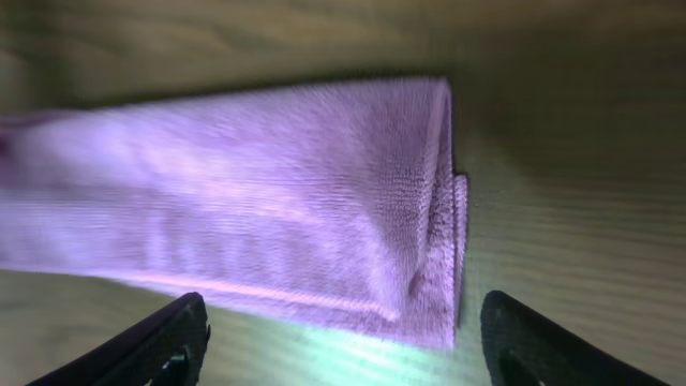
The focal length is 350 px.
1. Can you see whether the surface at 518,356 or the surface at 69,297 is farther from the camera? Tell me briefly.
The surface at 69,297 is more distant.
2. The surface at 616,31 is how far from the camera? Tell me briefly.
Roughly 12.2 centimetres from the viewpoint.
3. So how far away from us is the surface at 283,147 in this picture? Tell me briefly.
16.9 centimetres or so.
